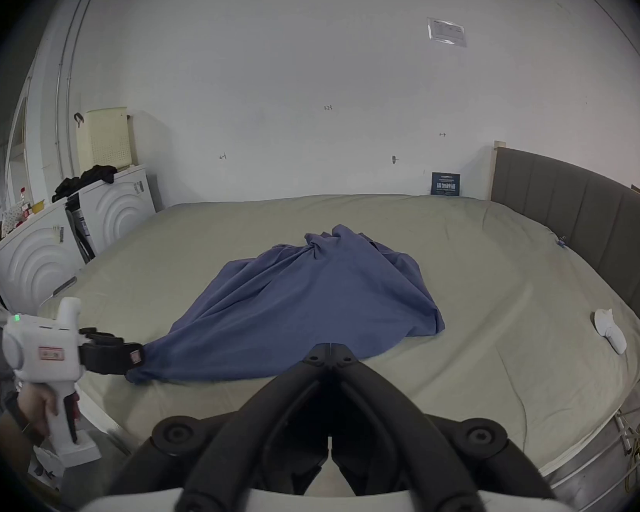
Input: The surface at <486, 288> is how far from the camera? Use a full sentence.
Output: The distance between the lens and the surface at <486, 288> is 15.1 inches.
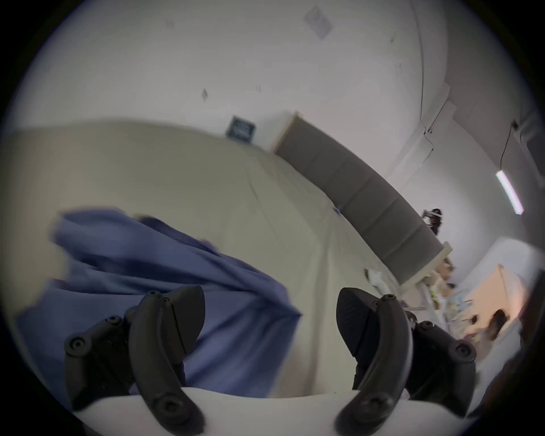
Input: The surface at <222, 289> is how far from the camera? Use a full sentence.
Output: The distance between the lens and the surface at <222, 289> is 8.8 inches.
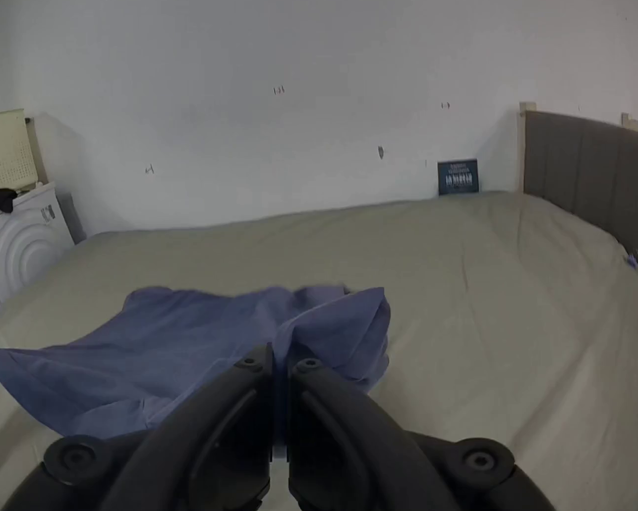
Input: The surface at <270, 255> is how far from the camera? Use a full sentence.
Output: The distance between the lens and the surface at <270, 255> is 30.1 inches.
